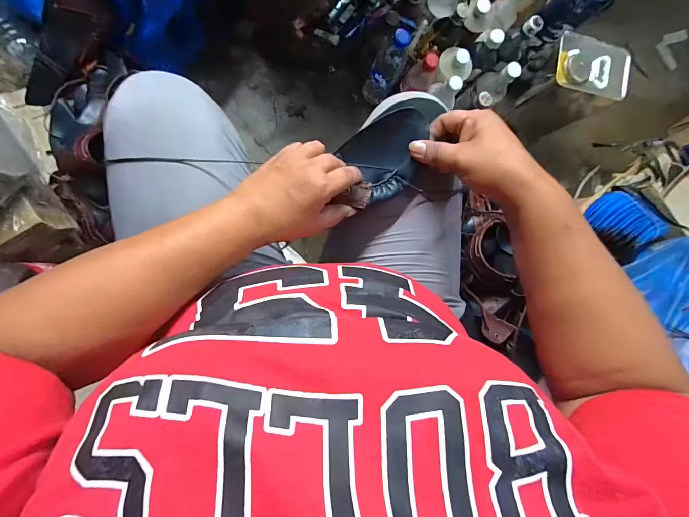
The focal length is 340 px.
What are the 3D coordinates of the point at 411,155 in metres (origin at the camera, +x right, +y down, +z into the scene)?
(0.070, -0.107, 0.350)

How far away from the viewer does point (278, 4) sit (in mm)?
730

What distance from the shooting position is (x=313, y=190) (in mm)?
310

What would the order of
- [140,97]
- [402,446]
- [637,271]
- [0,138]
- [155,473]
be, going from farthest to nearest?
[637,271]
[0,138]
[140,97]
[402,446]
[155,473]

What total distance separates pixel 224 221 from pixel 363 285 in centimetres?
13.1

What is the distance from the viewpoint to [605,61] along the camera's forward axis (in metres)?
0.66

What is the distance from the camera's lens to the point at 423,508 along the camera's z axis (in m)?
0.14

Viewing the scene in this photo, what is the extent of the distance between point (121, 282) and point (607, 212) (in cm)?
79.0

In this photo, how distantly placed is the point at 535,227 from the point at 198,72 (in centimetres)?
77.1

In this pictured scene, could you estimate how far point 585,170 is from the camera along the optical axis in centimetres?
92.3

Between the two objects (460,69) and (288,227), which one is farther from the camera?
(460,69)

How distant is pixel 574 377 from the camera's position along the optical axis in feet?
0.90

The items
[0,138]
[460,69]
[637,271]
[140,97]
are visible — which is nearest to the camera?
[140,97]

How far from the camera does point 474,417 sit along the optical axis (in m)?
0.17

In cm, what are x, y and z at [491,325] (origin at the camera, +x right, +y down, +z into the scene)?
(26.2, 12.0, 60.1)

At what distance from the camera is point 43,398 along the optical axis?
0.613 feet

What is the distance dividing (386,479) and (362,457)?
0.044 ft

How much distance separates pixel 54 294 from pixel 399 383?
8.95 inches

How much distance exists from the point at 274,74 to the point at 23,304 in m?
0.73

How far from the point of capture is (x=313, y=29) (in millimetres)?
755

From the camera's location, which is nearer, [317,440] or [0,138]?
[317,440]

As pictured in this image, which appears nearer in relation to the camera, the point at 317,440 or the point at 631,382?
the point at 317,440

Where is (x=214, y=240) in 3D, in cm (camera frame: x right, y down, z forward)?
(-10.8, -1.5, 28.1)
